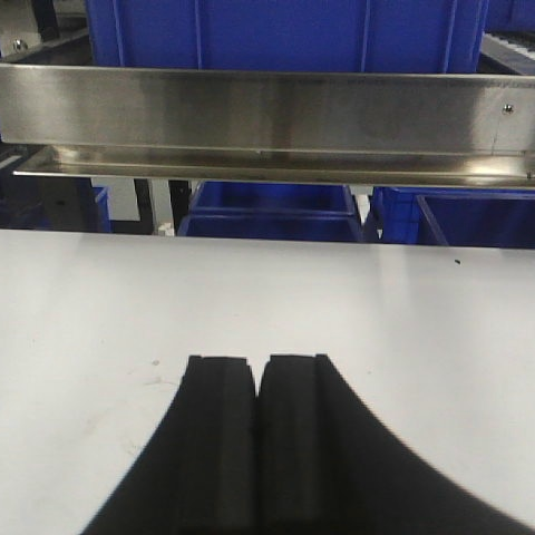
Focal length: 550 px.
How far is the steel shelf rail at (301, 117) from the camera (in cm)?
48.8
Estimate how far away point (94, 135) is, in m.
0.49
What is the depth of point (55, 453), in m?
0.37
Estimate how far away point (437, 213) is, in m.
1.27
